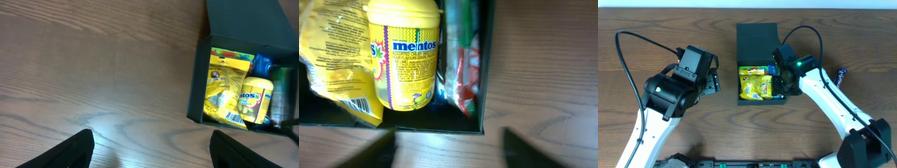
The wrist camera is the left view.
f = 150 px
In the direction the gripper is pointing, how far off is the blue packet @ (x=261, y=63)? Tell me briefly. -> Still 0.267 m.
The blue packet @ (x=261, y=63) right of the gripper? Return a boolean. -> True
